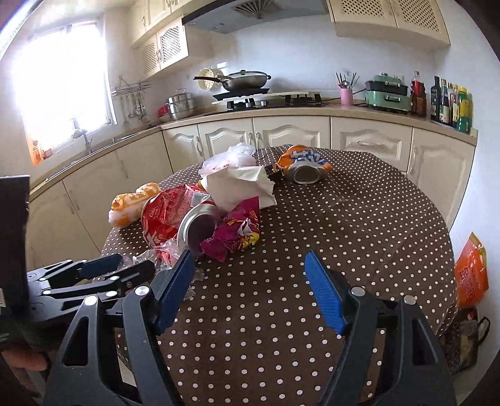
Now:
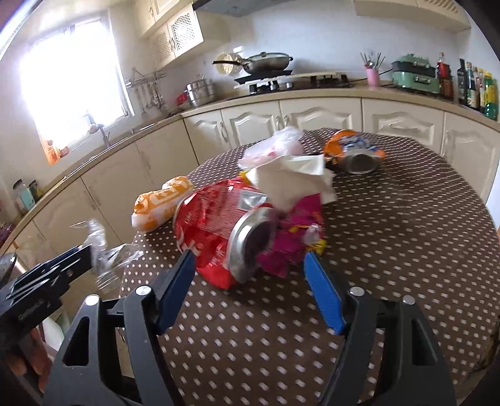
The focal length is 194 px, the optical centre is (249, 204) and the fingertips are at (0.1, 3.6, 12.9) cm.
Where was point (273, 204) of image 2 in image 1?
[217, 203]
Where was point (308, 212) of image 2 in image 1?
[245, 211]
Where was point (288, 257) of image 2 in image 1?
[226, 245]
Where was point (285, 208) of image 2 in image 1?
[228, 208]
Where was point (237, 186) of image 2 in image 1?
[191, 189]
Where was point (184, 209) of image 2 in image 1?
[149, 206]
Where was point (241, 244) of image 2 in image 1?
[185, 232]
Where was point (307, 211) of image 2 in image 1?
[244, 210]
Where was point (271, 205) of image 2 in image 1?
[213, 203]
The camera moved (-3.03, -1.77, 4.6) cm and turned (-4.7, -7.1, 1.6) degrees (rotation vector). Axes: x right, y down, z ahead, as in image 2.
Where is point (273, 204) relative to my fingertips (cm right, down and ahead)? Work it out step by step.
Match in image 1: (217, 203)
Lens distortion: small
Without the rotation = (217, 203) rotated by (4.7, 7.1, -1.6) degrees = (241, 188)
Disparity in x = 241 - 273 = -32 px
Pixels from centre = 241 - 249 = -8 px
Depth = (focal length * move right - pixels from centre * move ahead) / disparity = (194 * (-3.03) - (-8) * 4.6) / (-32) = (-587.82 - (-36.8)) / (-32) = -551.02 / (-32) = 17.2 cm
Right of the camera = (x - centre x) * depth / focal length = (273 - 249) * 17.2 / 194 = 2.1 cm
Down from the camera = (y - centre y) * depth / focal length = (204 - 204) * 17.2 / 194 = 0.0 cm
Offset = (right, down, depth) - fingertips = (2.1, 0.0, 17.2) - (0.1, 3.6, 12.9) = (2.0, -3.6, 4.3) cm
Between the fingers? no
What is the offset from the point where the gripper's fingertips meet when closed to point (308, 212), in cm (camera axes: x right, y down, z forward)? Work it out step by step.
Match in image 1: (245, 211)
Lens distortion: small
Without the rotation = (245, 211) rotated by (4.7, 7.1, -1.6) degrees = (269, 195)
Disparity in x = 269 - 308 = -39 px
Pixels from centre = 269 - 249 = 20 px
Depth = (focal length * move right - pixels from centre * move ahead) / disparity = (194 * (-3.03) - 20 * 4.6) / (-39) = (-587.82 - 92) / (-39) = -679.82 / (-39) = 17.4 cm
Right of the camera ≈ 5.5 cm
Down from the camera ≈ 0.7 cm
Offset = (right, down, depth) - fingertips = (5.5, 0.7, 17.4) - (0.1, 3.6, 12.9) = (5.4, -2.9, 4.5) cm
Between the fingers? no
